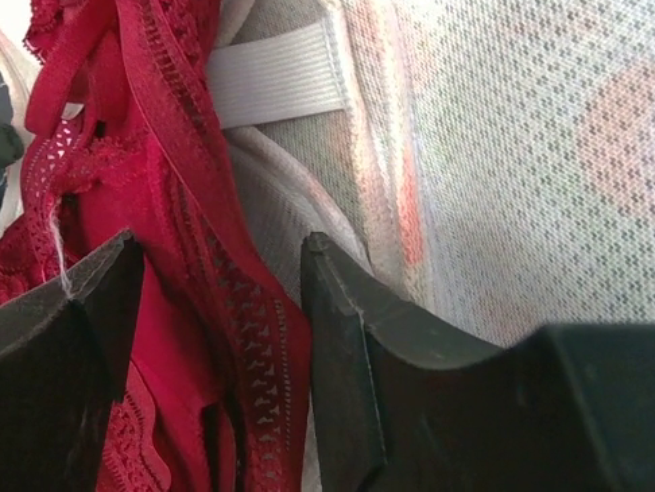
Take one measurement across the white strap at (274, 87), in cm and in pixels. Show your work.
Physical size ≈ 2.3 cm
Opposite edges: (263, 40), (283, 119)
Size in pixels = √((283 - 263)² + (119 - 40)²) = 81 px
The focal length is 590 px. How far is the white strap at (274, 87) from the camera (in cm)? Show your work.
Depth = focal length · physical size / size in pixels = 590 · 2.3 / 81 = 16.8 cm
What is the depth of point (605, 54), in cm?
11.3
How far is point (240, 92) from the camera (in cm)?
16.8
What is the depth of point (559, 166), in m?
0.121
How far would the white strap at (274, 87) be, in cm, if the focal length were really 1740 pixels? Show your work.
Depth = focal length · physical size / size in pixels = 1740 · 2.3 / 81 = 49.4 cm
